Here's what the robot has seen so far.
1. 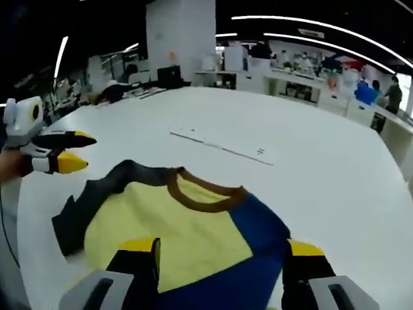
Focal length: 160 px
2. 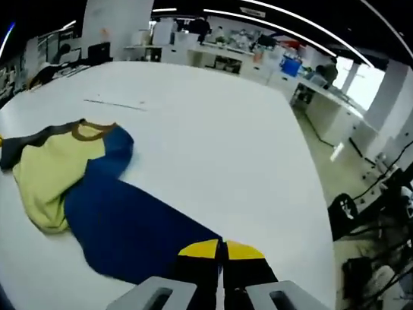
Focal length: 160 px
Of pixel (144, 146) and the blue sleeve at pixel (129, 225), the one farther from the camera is pixel (144, 146).
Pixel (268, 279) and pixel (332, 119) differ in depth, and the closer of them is pixel (268, 279).
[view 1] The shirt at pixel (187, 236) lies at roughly 190 mm from the camera.
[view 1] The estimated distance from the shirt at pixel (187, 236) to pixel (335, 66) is 6405 mm.
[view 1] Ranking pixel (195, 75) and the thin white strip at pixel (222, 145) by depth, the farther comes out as pixel (195, 75).
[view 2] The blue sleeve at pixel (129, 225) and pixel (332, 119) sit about 2821 mm from each other.
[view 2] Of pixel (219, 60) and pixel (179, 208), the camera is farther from pixel (219, 60).
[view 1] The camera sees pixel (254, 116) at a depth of 534 mm.
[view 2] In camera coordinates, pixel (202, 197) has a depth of 229 mm.
